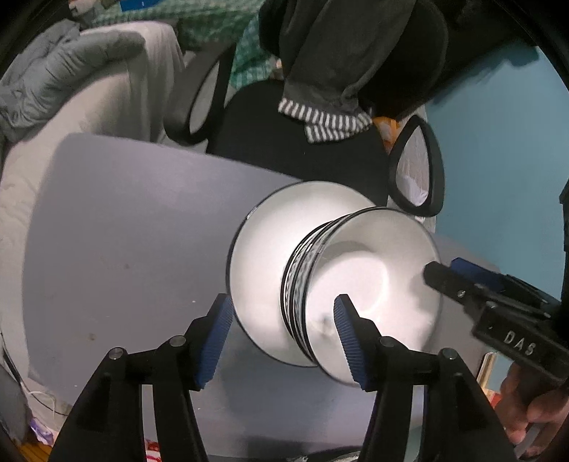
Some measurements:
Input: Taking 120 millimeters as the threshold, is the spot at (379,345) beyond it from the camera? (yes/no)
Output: No
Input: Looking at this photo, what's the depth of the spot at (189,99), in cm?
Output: I'd estimate 28.5 centimeters.
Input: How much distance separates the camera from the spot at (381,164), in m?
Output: 0.545 meters, roughly.
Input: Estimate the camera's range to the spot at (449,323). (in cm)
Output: About 28.1 centimeters.
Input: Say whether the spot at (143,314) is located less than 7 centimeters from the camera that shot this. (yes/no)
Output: No
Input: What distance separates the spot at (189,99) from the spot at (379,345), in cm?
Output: My estimate is 37.9 centimeters.
